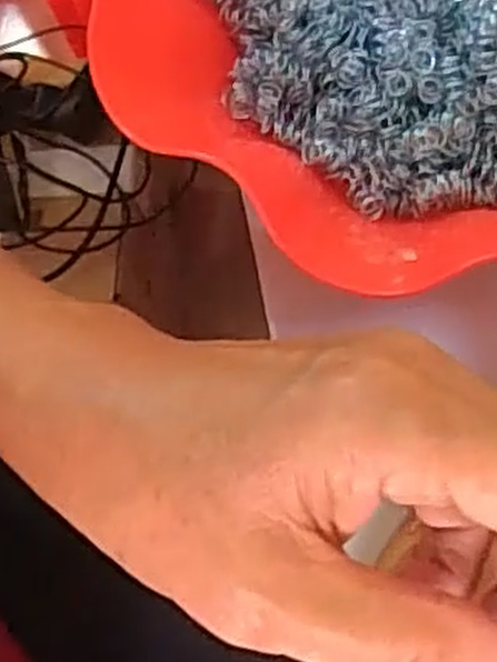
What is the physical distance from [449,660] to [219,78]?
0.592 ft

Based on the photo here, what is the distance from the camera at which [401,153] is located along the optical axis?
25.8cm

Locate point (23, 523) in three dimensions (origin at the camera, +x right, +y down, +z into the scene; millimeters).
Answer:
(-88, 73, 386)

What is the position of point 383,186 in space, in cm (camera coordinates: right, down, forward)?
(4.1, -4.4, 26.2)

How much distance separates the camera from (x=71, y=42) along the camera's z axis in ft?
2.713

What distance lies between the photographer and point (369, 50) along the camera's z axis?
262mm

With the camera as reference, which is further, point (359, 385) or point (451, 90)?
point (451, 90)

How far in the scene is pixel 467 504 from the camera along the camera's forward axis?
0.594 feet

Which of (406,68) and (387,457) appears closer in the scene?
(387,457)

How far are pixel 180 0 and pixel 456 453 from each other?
0.583 feet

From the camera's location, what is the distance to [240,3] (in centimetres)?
28.2

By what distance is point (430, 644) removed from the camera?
19.0 centimetres

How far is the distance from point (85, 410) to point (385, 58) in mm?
136

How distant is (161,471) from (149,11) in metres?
0.147

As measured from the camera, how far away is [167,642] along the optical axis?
1.284ft

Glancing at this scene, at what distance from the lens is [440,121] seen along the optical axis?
25.4 centimetres

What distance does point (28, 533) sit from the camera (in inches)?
15.26

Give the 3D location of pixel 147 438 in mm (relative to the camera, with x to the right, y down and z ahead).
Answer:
(-22, 22, 206)

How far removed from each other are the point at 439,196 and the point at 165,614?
0.220m

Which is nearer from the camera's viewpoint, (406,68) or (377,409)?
(377,409)

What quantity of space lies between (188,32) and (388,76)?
2.71 inches
